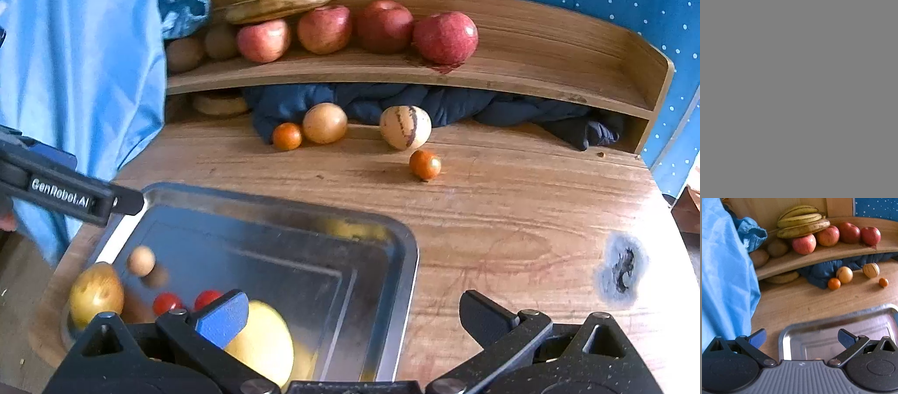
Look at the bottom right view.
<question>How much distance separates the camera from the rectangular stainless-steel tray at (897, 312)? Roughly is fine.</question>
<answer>20cm</answer>
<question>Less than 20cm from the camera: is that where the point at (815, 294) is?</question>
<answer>no</answer>
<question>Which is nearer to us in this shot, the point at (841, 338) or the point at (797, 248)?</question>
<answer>the point at (841, 338)</answer>
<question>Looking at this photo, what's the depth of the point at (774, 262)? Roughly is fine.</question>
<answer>30cm</answer>
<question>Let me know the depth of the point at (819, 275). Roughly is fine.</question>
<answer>29cm</answer>
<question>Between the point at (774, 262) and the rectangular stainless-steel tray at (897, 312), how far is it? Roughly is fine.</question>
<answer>35cm</answer>
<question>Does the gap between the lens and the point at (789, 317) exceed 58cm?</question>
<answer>no</answer>
